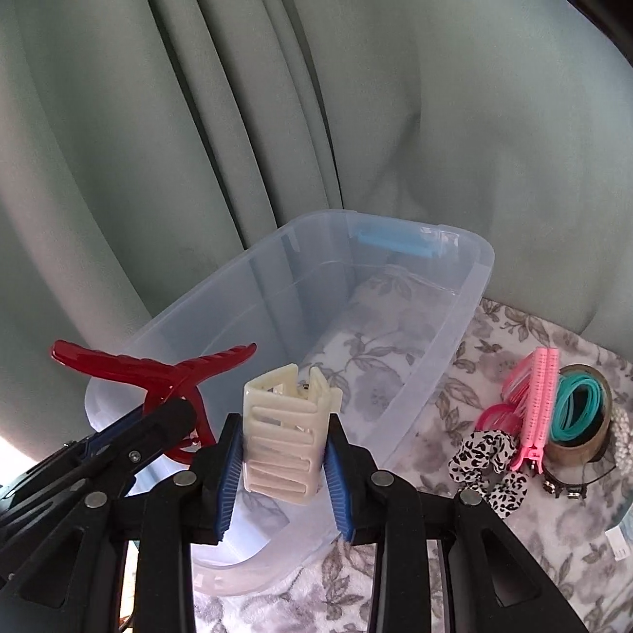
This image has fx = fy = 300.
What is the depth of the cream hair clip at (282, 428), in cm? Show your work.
True size: about 3.1 cm
Edge pixels: (243, 418), (326, 441)
Apparent size = sqrt((326 - 243)^2 + (441 - 418)^2) = 86 px
Distance from the camera = focal length * true size / apparent size = 300 * 3.1 / 86 = 10.8 cm
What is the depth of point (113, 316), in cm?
27.7
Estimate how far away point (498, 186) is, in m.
0.261
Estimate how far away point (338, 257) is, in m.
0.387
